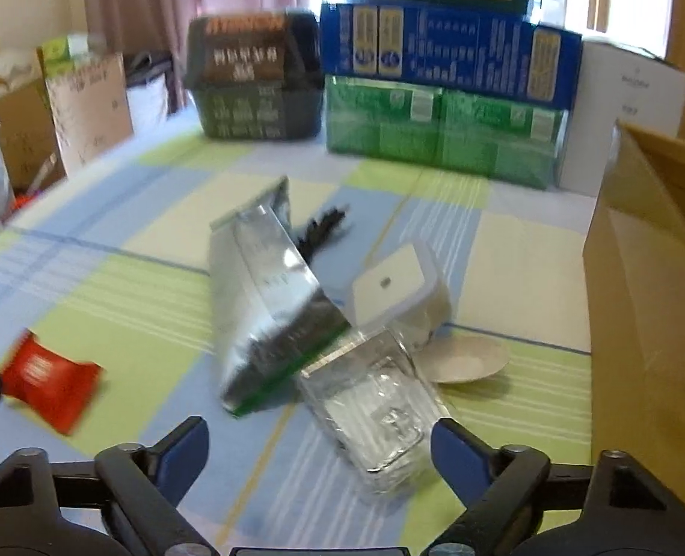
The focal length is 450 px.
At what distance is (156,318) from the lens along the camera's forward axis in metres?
0.29

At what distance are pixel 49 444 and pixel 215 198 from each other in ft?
0.95

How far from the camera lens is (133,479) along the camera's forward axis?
73 mm

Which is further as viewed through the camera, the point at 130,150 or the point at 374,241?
the point at 130,150

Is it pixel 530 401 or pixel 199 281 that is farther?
pixel 199 281

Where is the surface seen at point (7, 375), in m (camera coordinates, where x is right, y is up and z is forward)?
(-0.199, -0.054, 0.208)

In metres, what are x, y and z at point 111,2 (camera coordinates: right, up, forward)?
(-0.910, 1.155, 1.404)

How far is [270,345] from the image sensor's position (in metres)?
0.23

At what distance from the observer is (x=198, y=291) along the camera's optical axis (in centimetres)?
31.3

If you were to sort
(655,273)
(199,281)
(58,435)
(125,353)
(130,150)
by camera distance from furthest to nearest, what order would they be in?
(130,150), (199,281), (125,353), (58,435), (655,273)

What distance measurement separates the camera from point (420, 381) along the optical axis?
0.21m

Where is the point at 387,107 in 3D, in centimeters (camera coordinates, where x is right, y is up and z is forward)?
(4.9, 18.4, 45.8)

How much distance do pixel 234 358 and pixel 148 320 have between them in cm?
9.5

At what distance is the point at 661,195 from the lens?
6.80 inches

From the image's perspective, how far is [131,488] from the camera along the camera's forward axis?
0.07 meters

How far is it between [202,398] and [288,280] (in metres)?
0.08

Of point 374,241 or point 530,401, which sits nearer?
point 530,401

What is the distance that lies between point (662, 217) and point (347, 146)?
0.38 m

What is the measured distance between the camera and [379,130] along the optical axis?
478 millimetres

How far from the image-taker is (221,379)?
0.756ft

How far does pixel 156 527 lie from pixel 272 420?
0.17m

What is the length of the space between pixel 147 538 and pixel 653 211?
0.780 ft

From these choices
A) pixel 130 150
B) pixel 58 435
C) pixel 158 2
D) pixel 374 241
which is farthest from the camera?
pixel 158 2
